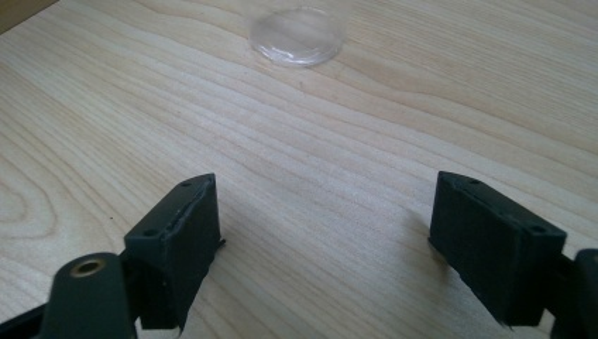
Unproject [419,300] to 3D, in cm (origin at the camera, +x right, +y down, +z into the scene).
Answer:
(3.7, 4.0, 9.3)

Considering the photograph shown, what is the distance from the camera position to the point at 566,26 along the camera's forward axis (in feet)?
0.517

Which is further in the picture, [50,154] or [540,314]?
[50,154]

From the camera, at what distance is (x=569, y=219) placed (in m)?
0.106

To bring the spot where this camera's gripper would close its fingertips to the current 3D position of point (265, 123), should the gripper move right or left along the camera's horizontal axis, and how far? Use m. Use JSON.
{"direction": "left", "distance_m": 0.022}

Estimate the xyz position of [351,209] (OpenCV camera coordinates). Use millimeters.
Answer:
(19, 14, 108)

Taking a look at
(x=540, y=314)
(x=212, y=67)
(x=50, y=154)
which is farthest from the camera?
(x=212, y=67)

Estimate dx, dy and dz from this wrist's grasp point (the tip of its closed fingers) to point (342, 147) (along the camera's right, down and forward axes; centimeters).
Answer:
(0.8, -1.5, 0.9)

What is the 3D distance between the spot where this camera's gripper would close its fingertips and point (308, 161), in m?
0.012

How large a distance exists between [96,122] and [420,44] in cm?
15.3

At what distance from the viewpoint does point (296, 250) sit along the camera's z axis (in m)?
0.101

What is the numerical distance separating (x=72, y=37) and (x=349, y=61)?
0.141 m

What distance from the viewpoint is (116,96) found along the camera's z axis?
0.444 ft

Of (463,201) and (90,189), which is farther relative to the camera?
(90,189)

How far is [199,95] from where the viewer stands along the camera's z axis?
13.5 centimetres

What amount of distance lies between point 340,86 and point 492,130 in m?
0.066

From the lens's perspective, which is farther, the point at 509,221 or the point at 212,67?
the point at 212,67

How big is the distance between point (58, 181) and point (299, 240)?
0.093 metres

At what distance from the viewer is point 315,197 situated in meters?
0.111

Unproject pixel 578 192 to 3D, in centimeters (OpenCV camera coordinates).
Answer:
(10.2, 0.9, 11.1)

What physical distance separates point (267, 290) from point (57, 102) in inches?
4.87

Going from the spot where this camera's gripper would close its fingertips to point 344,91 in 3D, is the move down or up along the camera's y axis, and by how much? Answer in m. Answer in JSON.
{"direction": "up", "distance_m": 0.041}

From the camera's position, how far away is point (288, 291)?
9.5cm

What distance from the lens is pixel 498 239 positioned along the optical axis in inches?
2.57

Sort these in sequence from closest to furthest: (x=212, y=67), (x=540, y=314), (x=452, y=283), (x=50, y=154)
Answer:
(x=540, y=314) < (x=452, y=283) < (x=50, y=154) < (x=212, y=67)

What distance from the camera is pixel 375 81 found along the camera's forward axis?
0.139 m

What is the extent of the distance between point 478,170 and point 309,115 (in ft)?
0.227
